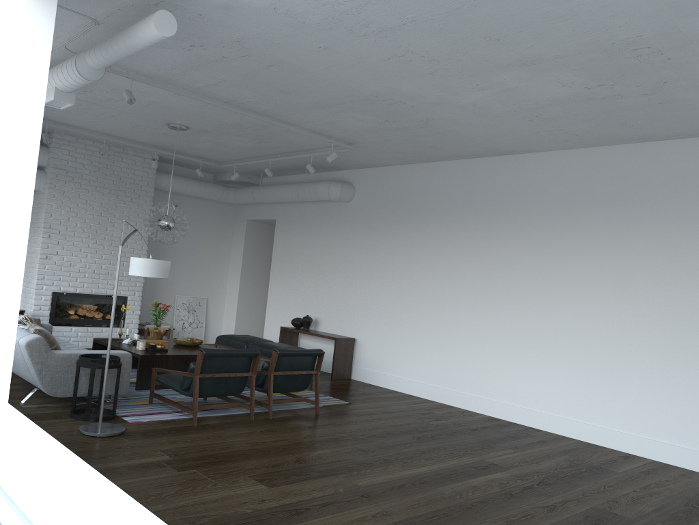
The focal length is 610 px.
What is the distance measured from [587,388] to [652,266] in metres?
1.46

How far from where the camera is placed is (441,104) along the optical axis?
5.81 meters

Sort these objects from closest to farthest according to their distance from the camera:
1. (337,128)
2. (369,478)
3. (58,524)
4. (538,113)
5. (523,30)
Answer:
(58,524)
(523,30)
(369,478)
(538,113)
(337,128)

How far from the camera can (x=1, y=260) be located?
3207 mm

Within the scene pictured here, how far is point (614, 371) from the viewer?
6.37 meters

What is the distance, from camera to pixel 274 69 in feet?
17.5

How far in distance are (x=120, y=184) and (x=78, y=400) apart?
4655mm

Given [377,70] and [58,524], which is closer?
[58,524]

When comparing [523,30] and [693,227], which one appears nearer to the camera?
[523,30]

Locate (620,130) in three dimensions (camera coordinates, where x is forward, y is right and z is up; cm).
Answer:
(607, 272, 132)

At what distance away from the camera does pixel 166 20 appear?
3.70 metres

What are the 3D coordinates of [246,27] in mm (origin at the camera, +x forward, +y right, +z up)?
(4486, -766, 1737)

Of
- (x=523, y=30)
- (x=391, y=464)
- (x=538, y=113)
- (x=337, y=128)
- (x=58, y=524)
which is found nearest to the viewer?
(x=58, y=524)

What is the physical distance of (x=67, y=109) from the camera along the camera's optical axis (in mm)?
7607

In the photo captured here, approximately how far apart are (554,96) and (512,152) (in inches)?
85.8

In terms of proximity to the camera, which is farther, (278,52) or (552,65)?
(278,52)

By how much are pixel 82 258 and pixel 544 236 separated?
6.80 metres

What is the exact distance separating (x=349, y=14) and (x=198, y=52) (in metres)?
1.64

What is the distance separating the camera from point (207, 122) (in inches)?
296

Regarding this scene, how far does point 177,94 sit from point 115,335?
4.87 metres

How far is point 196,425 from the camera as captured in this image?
17.9 ft

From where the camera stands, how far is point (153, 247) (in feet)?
35.3

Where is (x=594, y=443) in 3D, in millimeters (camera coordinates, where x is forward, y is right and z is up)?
(6428, 2598, -1924)
